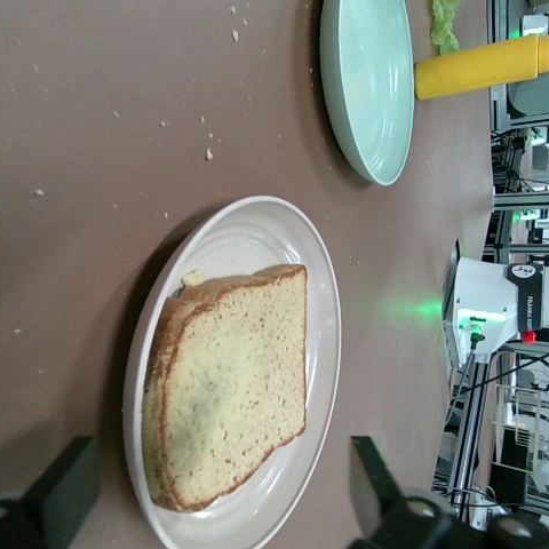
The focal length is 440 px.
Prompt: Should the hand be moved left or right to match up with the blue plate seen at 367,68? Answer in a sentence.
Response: Relative to the gripper, the blue plate seen at 367,68 is on the right.

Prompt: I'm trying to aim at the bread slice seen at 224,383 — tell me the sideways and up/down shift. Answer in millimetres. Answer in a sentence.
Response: Getting the TCP in line with the bread slice seen at 224,383 takes 4 millimetres to the left and 5 millimetres up.

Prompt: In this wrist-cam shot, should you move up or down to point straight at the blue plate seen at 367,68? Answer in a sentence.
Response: In this camera frame, the fingers aim at the blue plate seen at 367,68 once they move up.

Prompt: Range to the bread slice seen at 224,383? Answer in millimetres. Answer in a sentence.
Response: Looking through the camera, the bread slice seen at 224,383 is about 221 millimetres away.

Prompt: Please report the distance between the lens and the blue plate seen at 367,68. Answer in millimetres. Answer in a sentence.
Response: The blue plate seen at 367,68 has a depth from the camera of 413 millimetres.

